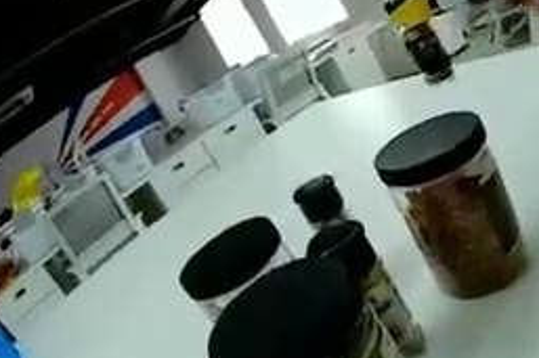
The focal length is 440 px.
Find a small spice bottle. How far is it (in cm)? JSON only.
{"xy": [342, 241], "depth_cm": 27.6}
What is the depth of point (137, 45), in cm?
576.0
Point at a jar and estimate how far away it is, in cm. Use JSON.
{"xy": [439, 168], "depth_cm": 28.3}
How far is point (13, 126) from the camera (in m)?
5.290
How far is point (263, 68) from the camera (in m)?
2.783
